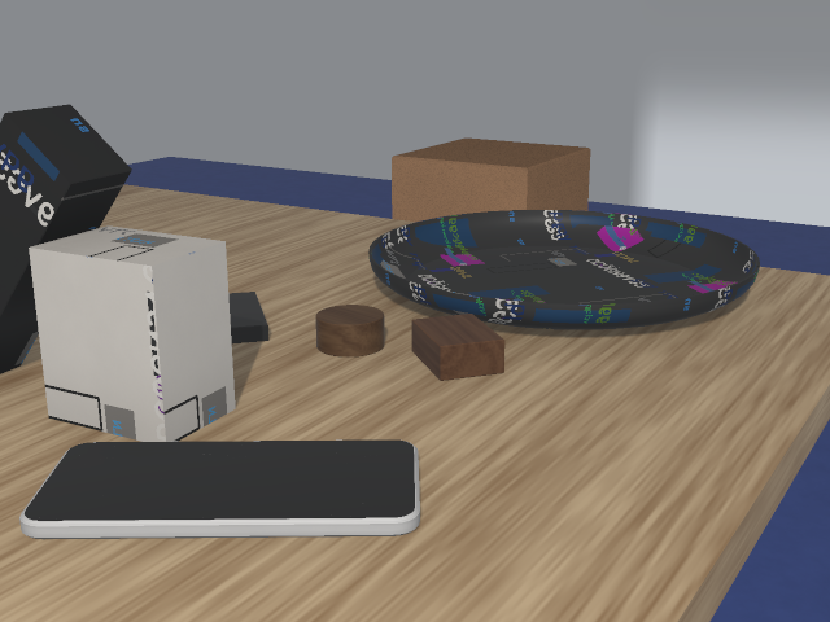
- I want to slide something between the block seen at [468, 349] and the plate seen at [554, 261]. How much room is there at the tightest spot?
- roughly 6 mm
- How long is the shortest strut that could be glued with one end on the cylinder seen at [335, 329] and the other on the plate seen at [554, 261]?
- roughly 32 mm
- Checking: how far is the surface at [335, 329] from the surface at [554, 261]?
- roughly 254 mm
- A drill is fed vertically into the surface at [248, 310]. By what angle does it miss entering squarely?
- roughly 0°
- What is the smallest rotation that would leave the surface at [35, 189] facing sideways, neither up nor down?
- roughly 0°
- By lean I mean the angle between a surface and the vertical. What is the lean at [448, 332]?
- roughly 90°
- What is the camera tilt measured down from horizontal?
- roughly 17°
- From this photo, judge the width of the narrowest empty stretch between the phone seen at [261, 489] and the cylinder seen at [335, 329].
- roughly 133 mm
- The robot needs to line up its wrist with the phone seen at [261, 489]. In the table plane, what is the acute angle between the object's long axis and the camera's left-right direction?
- roughly 1°
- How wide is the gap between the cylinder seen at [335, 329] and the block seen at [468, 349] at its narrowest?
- roughly 18 mm
